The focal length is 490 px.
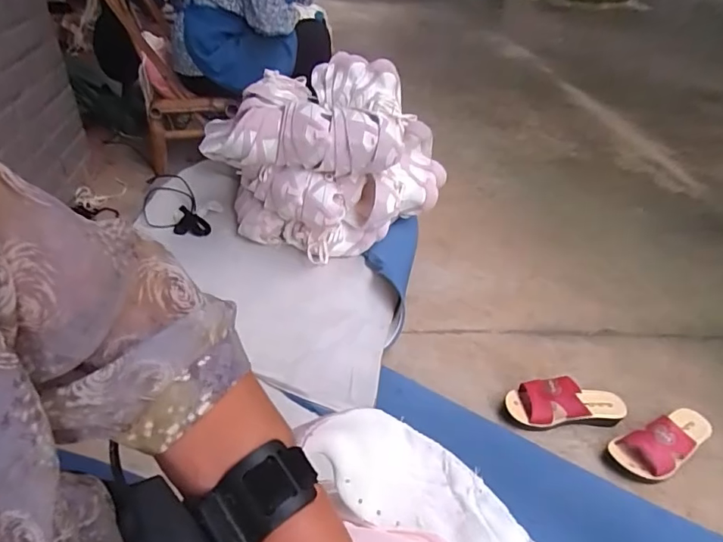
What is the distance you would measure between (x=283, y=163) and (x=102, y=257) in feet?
2.94

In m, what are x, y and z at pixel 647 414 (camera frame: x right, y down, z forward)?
(0.546, 0.276, 1.000)

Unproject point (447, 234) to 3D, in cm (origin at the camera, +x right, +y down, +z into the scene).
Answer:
(24.1, -10.4, 142.5)

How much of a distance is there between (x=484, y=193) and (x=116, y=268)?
1.46 metres

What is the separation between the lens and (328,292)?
111.8cm

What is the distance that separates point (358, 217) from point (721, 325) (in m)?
0.91

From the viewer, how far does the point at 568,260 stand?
1396 millimetres

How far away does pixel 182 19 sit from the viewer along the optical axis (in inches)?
49.68

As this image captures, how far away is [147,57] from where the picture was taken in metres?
1.29

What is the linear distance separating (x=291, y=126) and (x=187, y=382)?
0.85 meters

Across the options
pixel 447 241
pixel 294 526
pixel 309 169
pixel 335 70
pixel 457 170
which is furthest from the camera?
pixel 457 170

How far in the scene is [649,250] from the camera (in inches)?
59.38

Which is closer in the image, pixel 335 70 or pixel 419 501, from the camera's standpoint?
pixel 419 501

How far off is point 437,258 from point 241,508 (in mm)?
1128

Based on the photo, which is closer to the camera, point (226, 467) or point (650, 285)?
point (226, 467)

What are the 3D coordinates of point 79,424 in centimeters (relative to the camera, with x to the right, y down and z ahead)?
(-14.4, 7.8, 24.0)

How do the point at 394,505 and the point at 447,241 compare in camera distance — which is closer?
the point at 394,505

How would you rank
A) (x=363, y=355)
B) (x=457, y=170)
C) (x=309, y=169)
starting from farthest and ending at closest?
(x=457, y=170) → (x=309, y=169) → (x=363, y=355)

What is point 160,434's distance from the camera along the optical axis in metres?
0.25

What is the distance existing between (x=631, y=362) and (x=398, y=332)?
0.50 m

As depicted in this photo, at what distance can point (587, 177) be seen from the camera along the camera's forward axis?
1.84 m

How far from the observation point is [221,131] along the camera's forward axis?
1.20m

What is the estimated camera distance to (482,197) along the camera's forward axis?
5.198ft
